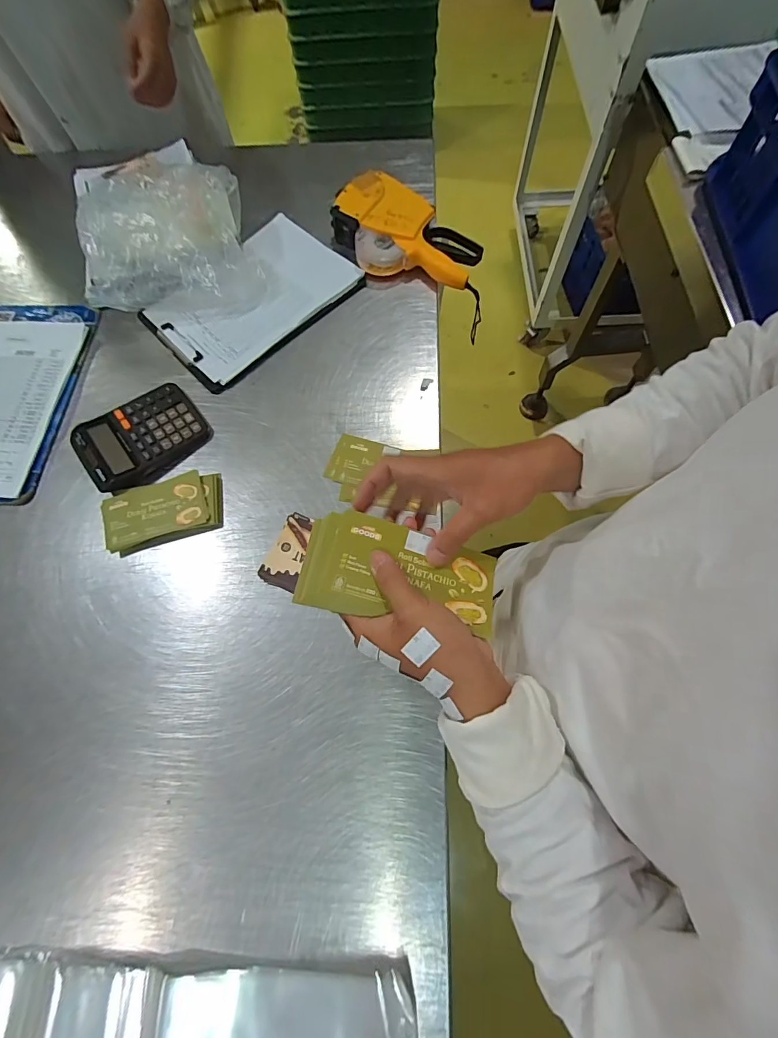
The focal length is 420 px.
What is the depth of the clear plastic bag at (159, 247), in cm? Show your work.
Edge pixels: (86, 280), (266, 280)
True size ≈ 28.0 cm
Size in pixels = 266 - 86 = 180 px
Distance from the camera = focal length × true size / size in pixels = 420 × 28.0 / 180 = 65.3 cm
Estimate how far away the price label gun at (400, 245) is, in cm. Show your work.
Edge pixels: (332, 202), (480, 298)
True size ≈ 29.1 cm
Size in pixels = √((480 - 332)² + (298 - 202)²) = 176 px
Distance from the camera = focal length × true size / size in pixels = 420 × 29.1 / 176 = 69.4 cm
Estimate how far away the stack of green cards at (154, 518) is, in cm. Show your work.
Edge pixels: (103, 528), (223, 494)
True size ≈ 16.5 cm
Size in pixels = √((223 - 103)² + (528 - 494)²) = 125 px
Distance from the camera = focal length × true size / size in pixels = 420 × 16.5 / 125 = 55.4 cm
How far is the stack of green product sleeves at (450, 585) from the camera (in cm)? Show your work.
Edge pixels: (305, 552), (492, 600)
True size ≈ 15.2 cm
Size in pixels = √((492 - 305)² + (600 - 552)²) = 193 px
Distance from the camera = focal length × true size / size in pixels = 420 × 15.2 / 193 = 33.1 cm
